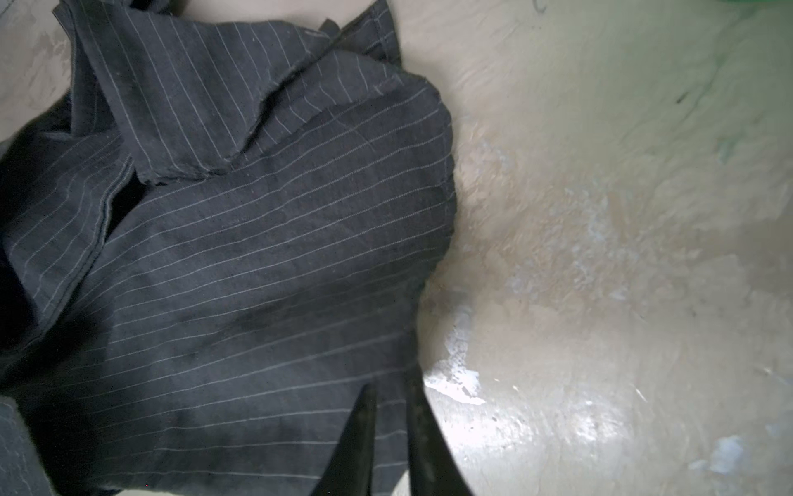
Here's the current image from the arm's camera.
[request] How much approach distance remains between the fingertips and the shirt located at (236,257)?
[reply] Roughly 10.1cm
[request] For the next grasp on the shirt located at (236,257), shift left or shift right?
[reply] Left
